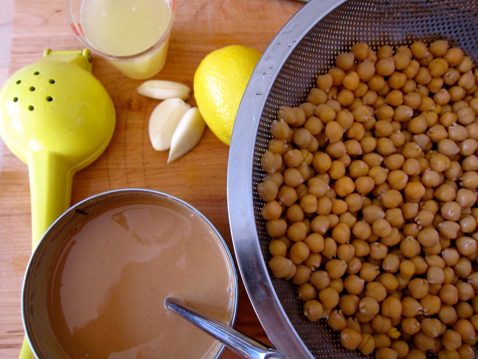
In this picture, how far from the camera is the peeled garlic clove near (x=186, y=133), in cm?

28.8 centimeters

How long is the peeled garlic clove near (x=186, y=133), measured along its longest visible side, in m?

0.033 meters

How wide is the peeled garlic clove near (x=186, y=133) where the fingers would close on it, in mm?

14 millimeters

